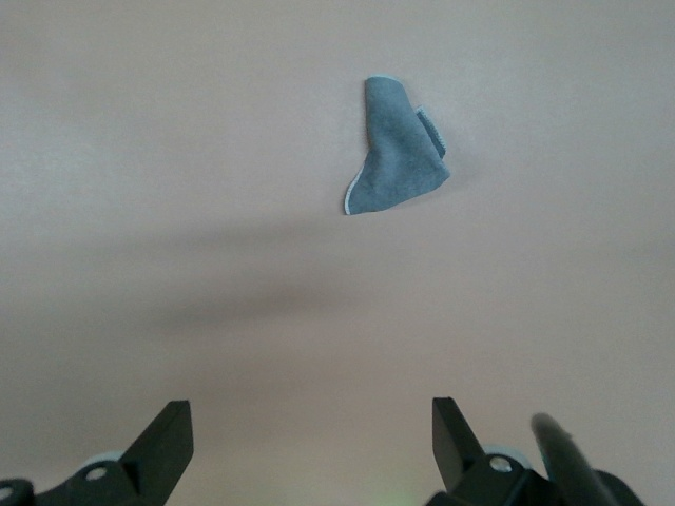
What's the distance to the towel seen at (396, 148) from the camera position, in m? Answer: 0.516 meters
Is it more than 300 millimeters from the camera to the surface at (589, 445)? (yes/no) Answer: yes
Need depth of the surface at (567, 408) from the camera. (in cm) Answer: 62.3 centimeters
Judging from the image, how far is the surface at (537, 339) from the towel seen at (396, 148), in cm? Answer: 35.3 centimeters
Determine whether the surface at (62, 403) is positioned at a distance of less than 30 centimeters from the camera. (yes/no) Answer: no
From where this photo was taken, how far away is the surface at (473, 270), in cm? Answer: 58.1 centimeters
